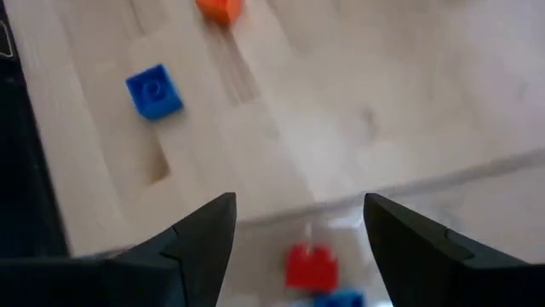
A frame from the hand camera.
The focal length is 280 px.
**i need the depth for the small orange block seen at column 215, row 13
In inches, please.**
9.5 inches

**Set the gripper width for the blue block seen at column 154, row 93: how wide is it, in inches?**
1.3 inches

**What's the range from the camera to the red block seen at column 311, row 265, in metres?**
0.176 metres

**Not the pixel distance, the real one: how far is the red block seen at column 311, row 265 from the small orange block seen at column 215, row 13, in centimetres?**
21.8 centimetres

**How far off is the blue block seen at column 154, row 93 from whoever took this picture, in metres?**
0.217 metres

